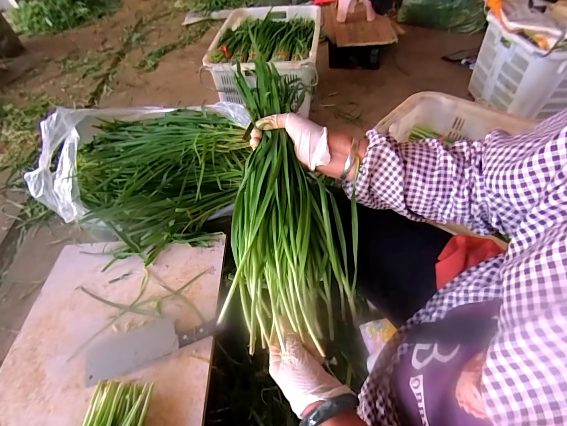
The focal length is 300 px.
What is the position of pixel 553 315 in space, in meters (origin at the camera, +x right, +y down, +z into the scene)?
(0.166, 0.063, 0.185)

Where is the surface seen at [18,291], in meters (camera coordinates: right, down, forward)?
(-0.928, 0.273, 1.055)

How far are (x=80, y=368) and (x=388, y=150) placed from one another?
653 mm

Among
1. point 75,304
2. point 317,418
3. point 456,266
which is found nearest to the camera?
point 317,418

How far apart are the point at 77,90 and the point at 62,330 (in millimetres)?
2104

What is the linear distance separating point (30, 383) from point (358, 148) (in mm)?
707

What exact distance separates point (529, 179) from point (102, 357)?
27.71 inches

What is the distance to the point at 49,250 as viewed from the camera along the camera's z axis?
3.736 ft

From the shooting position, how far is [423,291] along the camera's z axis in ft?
2.030

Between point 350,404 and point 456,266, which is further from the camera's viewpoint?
point 456,266

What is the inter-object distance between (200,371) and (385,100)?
161.7 cm

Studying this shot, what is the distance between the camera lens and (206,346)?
55.2 centimetres

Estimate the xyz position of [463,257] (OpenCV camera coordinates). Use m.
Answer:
(0.266, 0.065, 0.445)

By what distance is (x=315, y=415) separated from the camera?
319mm

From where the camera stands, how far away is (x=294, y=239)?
39.0cm

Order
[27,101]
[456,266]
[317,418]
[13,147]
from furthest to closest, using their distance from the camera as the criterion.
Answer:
[27,101]
[13,147]
[456,266]
[317,418]

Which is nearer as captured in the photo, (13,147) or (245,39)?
(245,39)

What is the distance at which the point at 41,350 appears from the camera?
58.7 cm

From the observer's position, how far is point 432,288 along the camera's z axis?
0.614 metres

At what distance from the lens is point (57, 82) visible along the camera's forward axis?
2.228 metres

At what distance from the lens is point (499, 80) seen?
1.355 metres

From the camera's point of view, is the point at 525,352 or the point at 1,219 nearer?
the point at 525,352

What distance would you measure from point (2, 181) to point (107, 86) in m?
0.905
